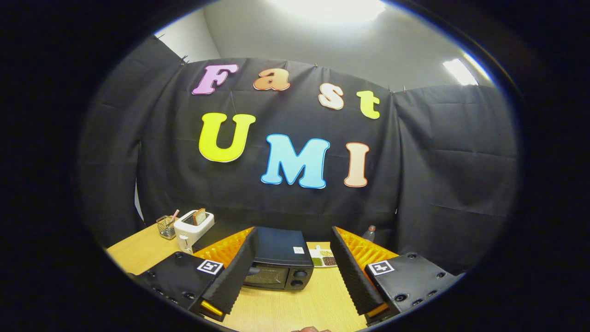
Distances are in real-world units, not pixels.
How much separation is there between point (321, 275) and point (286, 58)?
150.4cm

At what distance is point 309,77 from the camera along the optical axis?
33.67 inches

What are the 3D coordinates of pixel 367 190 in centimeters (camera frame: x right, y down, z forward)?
(44.0, 16.6, 88.4)

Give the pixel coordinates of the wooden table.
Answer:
(295, 306)

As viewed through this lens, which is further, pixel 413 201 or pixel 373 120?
pixel 373 120

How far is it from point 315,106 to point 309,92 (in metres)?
0.127

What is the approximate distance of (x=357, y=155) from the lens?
0.872 metres

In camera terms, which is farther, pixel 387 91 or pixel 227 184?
pixel 387 91

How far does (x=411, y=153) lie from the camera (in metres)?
0.774

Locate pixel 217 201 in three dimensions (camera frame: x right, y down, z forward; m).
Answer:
(-0.456, 0.214, 0.718)

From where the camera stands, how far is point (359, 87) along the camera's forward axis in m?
0.929

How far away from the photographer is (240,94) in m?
0.766

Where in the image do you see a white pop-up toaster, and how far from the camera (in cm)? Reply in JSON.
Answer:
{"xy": [193, 227], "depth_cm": 38.1}

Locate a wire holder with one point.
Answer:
(166, 226)

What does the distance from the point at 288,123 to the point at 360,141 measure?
1.562 ft

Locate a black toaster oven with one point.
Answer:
(280, 264)

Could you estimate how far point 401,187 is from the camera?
0.810m

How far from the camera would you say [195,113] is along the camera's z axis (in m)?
0.702

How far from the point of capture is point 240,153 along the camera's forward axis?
0.758m

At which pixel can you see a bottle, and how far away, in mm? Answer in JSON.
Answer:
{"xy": [368, 233], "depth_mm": 547}

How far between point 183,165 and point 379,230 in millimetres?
1351
